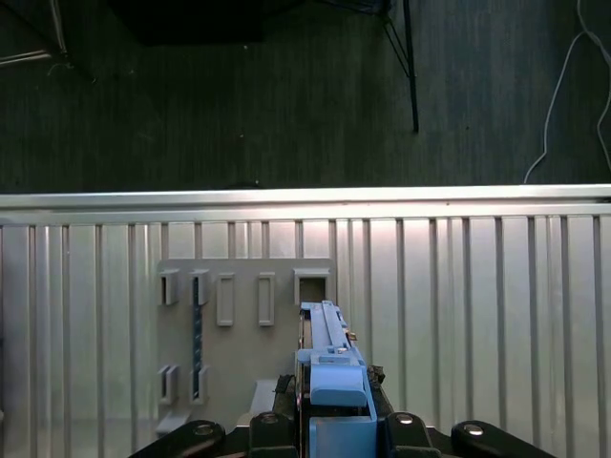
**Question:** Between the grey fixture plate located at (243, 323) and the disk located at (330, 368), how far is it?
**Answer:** 31.0 centimetres

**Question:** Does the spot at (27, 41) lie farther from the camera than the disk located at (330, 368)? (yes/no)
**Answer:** yes

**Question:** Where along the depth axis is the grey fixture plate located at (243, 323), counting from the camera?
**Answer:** 43.4 centimetres

